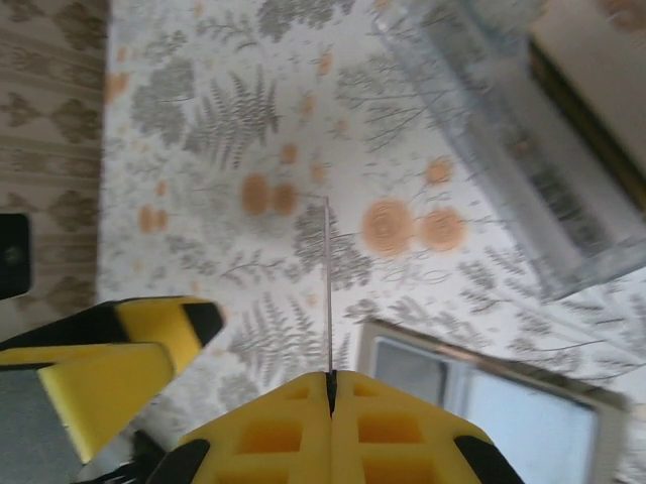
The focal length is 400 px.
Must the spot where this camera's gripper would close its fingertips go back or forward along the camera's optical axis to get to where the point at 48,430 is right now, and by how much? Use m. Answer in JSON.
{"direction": "forward", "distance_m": 0.035}

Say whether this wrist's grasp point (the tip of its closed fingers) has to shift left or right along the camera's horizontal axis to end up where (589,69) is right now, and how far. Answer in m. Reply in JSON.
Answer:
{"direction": "right", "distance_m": 0.082}

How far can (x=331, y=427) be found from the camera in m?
0.065

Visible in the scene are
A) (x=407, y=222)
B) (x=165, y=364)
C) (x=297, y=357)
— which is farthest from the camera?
(x=297, y=357)

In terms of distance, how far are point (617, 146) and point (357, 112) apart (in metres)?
0.195

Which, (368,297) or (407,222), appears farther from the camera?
(368,297)

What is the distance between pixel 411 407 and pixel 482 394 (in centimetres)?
18.9

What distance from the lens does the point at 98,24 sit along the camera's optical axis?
614 mm

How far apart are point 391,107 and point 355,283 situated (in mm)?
132

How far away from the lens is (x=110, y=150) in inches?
22.70

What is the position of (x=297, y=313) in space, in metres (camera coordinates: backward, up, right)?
(-0.342, -0.062, -0.025)

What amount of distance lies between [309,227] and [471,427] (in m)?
0.272

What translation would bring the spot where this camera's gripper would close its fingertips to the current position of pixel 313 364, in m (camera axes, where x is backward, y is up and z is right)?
(-0.239, -0.068, -0.012)

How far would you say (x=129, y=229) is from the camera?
542mm

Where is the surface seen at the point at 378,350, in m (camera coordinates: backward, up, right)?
(-0.282, -0.078, 0.037)

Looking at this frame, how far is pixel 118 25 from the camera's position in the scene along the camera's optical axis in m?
0.551

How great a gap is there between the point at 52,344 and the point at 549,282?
0.265 meters

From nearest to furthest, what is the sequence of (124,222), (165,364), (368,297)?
(165,364) < (368,297) < (124,222)

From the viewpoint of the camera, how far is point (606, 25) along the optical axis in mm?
122

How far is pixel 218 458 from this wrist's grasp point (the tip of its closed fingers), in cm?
4.0

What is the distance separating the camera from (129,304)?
0.224 m

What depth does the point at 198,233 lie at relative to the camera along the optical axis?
43.5cm

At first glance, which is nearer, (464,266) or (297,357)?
(464,266)

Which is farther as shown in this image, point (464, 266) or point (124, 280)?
point (124, 280)

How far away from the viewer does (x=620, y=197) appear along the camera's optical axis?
197mm

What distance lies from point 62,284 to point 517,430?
67.9cm

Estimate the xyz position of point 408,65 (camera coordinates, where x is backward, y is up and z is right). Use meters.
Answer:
(-0.269, 0.121, 0.056)
